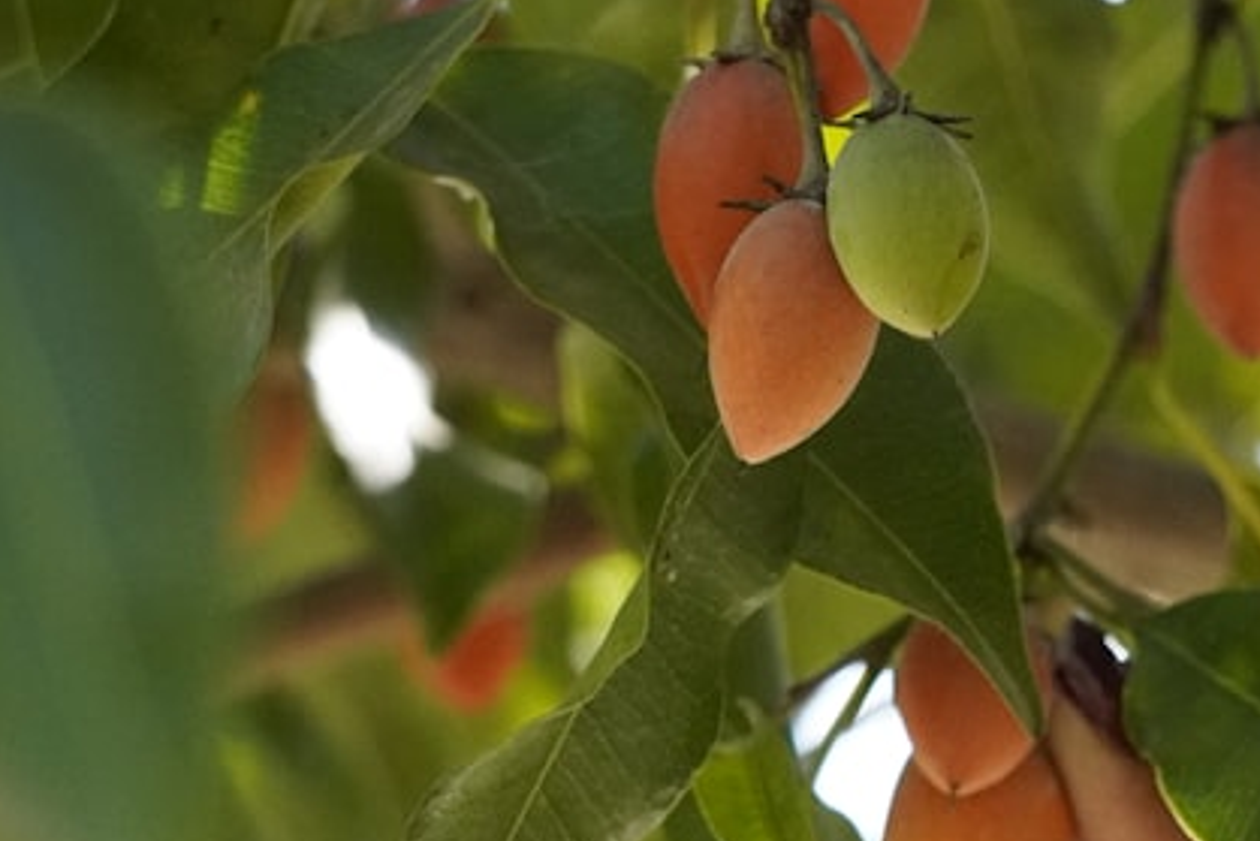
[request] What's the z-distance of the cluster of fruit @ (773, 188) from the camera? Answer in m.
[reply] 0.67 m
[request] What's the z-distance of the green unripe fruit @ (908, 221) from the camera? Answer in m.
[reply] 0.65 m
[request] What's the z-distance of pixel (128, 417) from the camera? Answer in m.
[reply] 0.43 m
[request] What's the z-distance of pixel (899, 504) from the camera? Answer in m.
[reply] 0.68 m
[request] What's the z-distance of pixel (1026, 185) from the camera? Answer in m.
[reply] 0.92 m
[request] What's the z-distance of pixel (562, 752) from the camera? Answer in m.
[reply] 0.66 m
